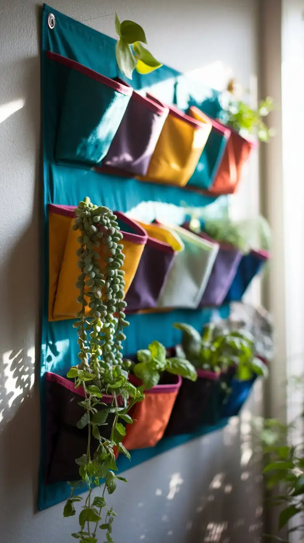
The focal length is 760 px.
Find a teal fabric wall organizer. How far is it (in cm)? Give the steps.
Pixel: (99, 187)
Endpoints: (80, 24), (122, 468)
Apparent size = sqrt((122 - 80)^2 + (468 - 24)^2) = 446 px
Real size: about 80.3 cm
Depth = focal length * real size / apparent size = 760 * 80.3 / 446 = 136.8 cm
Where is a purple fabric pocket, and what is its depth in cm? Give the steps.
Pixel: (66, 428)
Endpoints: (65, 480), (67, 379)
Apparent size = sqrt((67 - 65)^2 + (480 - 379)^2) = 101 px
Real size: about 17.7 cm
Depth = focal length * real size / apparent size = 760 * 17.7 / 101 = 133.2 cm
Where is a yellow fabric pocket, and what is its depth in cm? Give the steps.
Pixel: (70, 260)
Endpoints: (50, 291), (134, 221)
Apparent size = sqrt((134 - 50)^2 + (291 - 221)^2) = 109 px
Real size: about 19.2 cm
Depth = focal length * real size / apparent size = 760 * 19.2 / 109 = 133.9 cm
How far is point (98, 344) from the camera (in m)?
1.31
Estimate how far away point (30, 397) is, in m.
1.33
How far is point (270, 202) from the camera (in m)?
2.00
